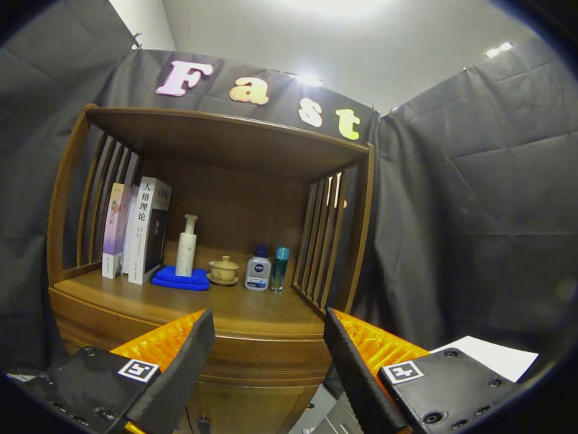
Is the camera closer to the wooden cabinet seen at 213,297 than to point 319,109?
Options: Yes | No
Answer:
Yes
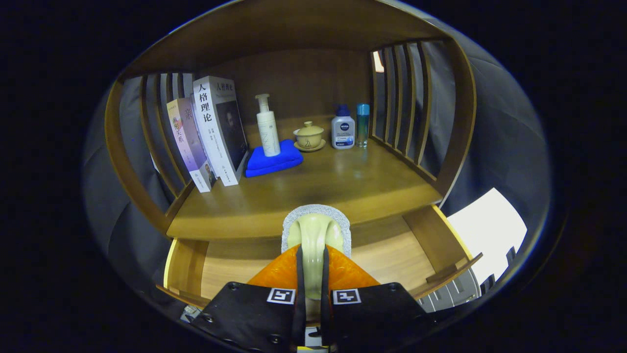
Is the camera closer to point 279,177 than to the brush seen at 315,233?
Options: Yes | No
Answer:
No
